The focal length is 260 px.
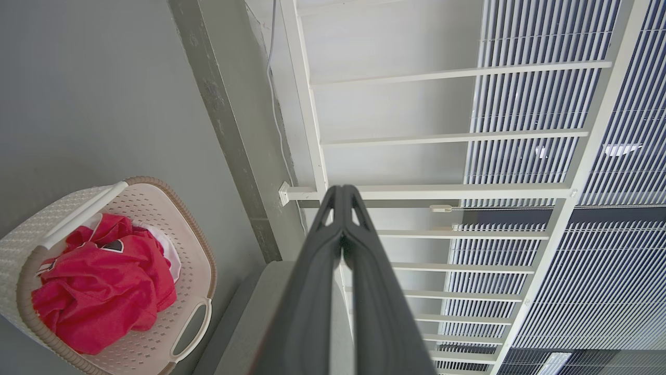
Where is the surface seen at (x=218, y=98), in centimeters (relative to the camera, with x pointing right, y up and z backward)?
(-30.5, 21.5, -67.2)

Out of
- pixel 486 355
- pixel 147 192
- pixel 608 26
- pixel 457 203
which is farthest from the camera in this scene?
pixel 486 355

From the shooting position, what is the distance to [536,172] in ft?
2.86

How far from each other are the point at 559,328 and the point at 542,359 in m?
0.31

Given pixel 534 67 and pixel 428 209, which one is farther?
pixel 428 209

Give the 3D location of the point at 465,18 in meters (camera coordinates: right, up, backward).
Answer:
(0.419, 0.510, -0.794)

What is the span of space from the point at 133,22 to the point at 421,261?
4.218 feet

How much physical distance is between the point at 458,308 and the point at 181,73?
4.769 ft

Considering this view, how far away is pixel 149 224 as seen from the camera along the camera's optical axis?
1.495 feet

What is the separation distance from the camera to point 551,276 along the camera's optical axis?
115.2 centimetres

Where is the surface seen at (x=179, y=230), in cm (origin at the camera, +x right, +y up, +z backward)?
(-28.1, -9.4, -46.1)

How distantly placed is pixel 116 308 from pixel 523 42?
3.633 ft

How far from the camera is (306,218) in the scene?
4.251 ft

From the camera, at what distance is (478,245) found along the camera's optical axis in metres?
1.05

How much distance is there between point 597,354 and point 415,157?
5.540ft

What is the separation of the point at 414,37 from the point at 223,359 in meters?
1.06

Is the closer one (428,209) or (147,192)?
(147,192)

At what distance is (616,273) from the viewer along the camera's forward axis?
1.09 meters

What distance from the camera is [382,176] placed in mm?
1130

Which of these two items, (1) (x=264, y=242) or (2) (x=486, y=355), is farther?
(2) (x=486, y=355)

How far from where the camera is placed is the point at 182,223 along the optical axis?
0.45 meters

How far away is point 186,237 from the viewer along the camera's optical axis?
47.1cm

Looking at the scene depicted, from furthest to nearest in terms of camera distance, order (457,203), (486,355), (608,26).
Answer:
(486,355) → (457,203) → (608,26)
